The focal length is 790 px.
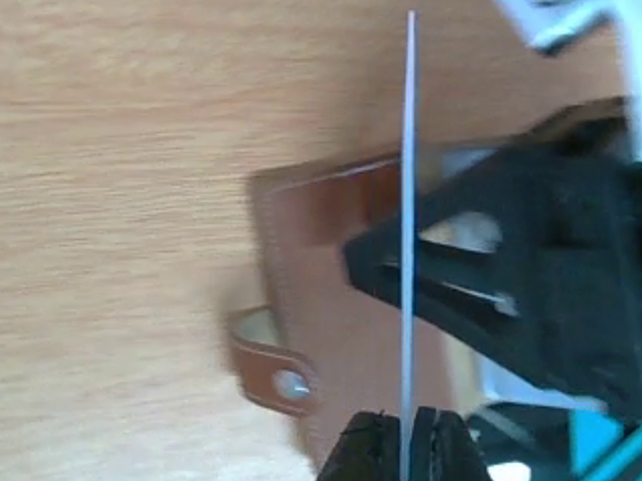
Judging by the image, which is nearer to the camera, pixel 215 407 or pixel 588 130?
pixel 588 130

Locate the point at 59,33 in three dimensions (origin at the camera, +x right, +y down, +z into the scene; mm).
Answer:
(-77, -61, 236)

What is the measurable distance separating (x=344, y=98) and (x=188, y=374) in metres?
0.105

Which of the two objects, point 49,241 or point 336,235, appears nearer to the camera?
point 49,241

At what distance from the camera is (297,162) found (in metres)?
0.268

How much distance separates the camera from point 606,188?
0.556ft

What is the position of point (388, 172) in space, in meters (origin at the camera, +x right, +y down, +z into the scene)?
(0.024, -0.024, 0.278)

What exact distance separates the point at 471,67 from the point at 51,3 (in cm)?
14.4

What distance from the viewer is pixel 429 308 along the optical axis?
236mm

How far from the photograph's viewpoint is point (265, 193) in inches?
10.46

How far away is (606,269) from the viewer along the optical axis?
17.6cm

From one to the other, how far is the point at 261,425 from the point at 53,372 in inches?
2.75

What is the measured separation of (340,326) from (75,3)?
0.135 meters

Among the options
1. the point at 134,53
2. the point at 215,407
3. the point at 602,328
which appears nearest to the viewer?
the point at 602,328

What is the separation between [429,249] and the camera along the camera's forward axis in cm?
24.4

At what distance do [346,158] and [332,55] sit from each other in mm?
36

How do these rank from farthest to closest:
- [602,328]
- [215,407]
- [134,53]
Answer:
[215,407]
[134,53]
[602,328]

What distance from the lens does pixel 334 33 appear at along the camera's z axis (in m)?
0.265

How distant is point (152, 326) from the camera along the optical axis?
0.851ft

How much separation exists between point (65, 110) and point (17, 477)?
0.111m

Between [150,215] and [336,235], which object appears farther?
[336,235]

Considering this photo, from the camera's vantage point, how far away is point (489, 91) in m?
0.290

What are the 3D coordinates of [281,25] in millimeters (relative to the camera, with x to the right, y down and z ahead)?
(-13, -71, 259)
